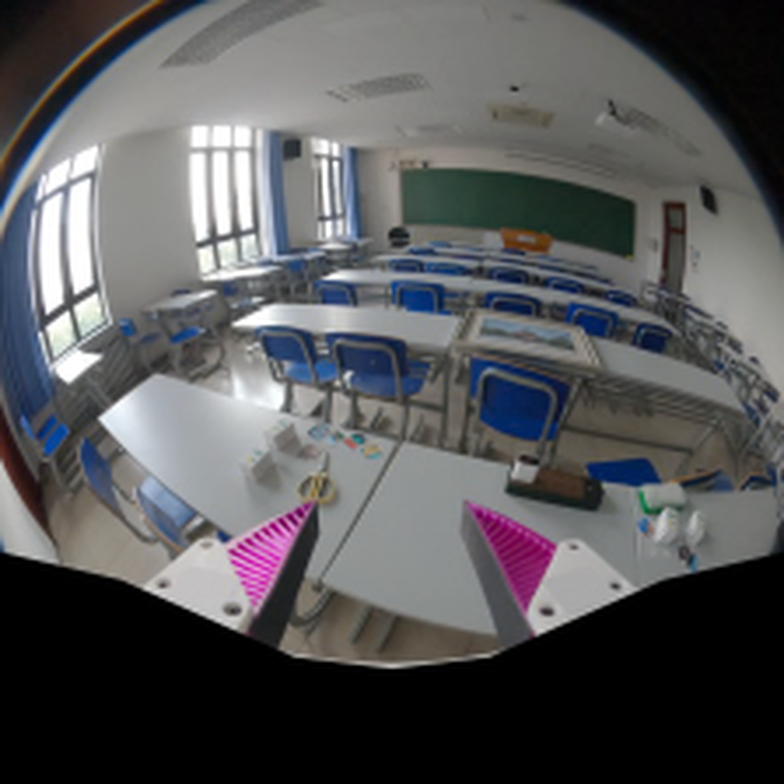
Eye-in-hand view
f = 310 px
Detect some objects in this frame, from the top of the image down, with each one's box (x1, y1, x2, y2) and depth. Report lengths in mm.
- blue curtain: [262, 130, 290, 256]; 4189 mm
- green chalkboard: [402, 168, 637, 256]; 5673 mm
- blue chair: [315, 280, 357, 308]; 2196 mm
- blue chair: [392, 280, 452, 315]; 2109 mm
- blue chair: [483, 290, 542, 318]; 1796 mm
- blue chair: [567, 301, 620, 340]; 1648 mm
- framed landscape picture: [458, 308, 598, 368]; 1304 mm
- blue chair: [256, 326, 336, 424]; 1520 mm
- blue chair: [326, 332, 430, 438]; 1374 mm
- blue chair: [466, 357, 570, 462]; 1066 mm
- yellow scissors: [298, 452, 336, 504]; 627 mm
- blue chair: [584, 458, 662, 486]; 973 mm

